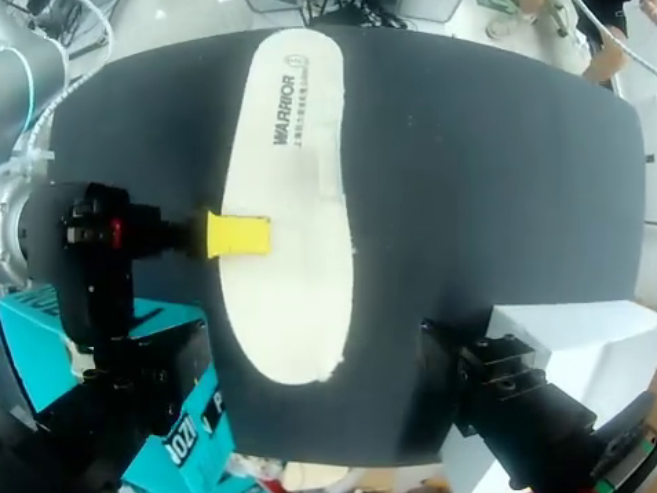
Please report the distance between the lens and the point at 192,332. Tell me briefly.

Relative to the camera, the point at 192,332 sits at a depth of 3.5 inches.

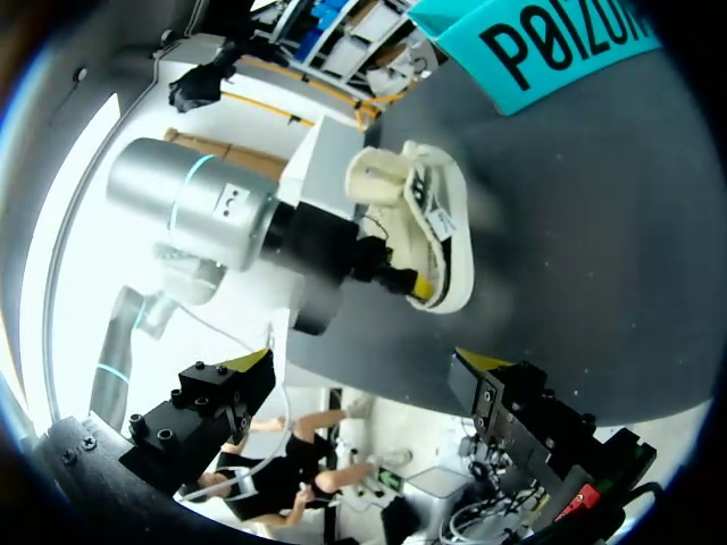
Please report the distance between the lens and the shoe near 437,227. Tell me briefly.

Relative to the camera, the shoe near 437,227 sits at a depth of 10.2 inches.

